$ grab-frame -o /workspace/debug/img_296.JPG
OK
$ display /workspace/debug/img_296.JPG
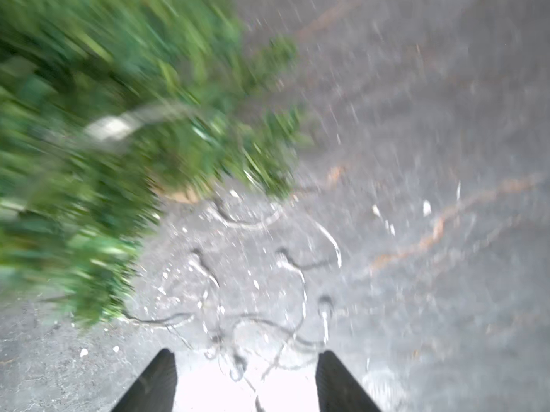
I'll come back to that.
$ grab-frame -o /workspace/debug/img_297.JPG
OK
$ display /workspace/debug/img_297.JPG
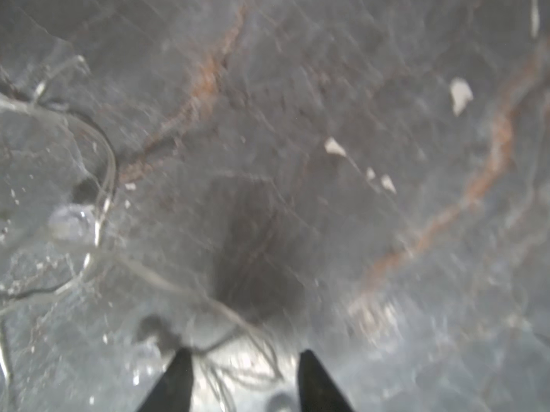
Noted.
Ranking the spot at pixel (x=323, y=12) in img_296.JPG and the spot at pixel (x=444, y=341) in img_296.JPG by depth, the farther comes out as the spot at pixel (x=323, y=12) in img_296.JPG.
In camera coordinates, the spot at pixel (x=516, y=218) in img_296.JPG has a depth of 272 millimetres.
